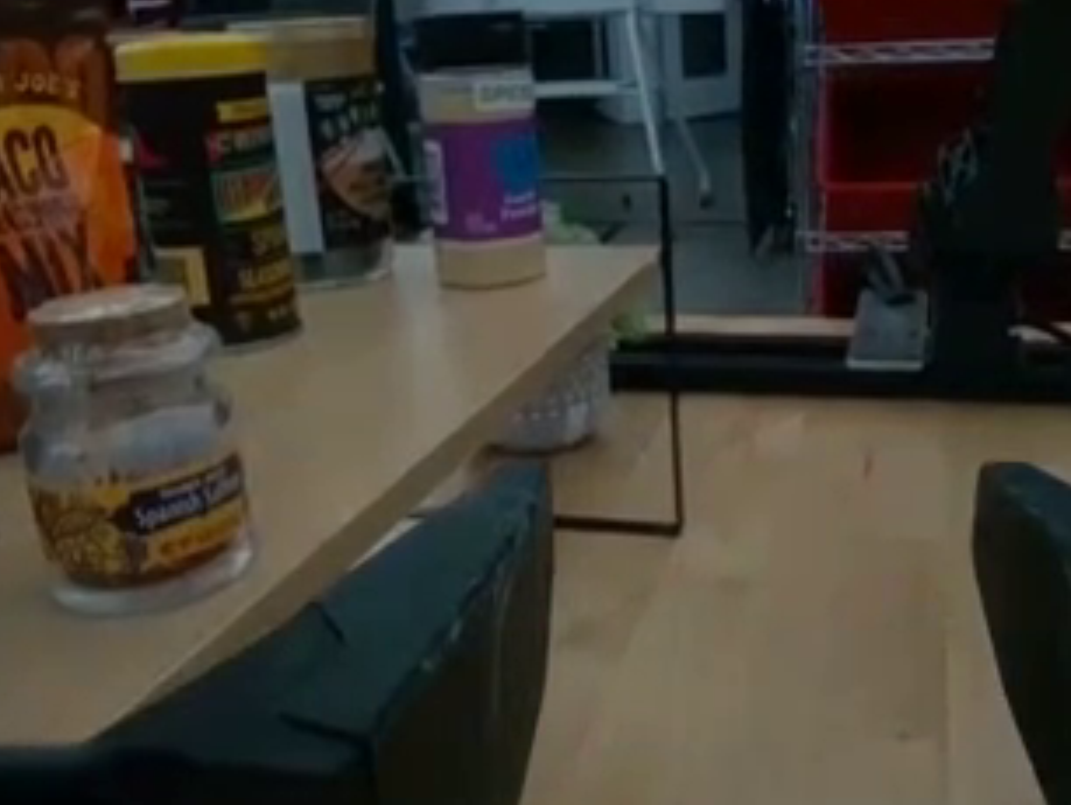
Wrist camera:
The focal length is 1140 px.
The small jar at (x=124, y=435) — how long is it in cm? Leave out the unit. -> 6.1
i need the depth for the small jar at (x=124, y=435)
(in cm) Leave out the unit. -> 21.2
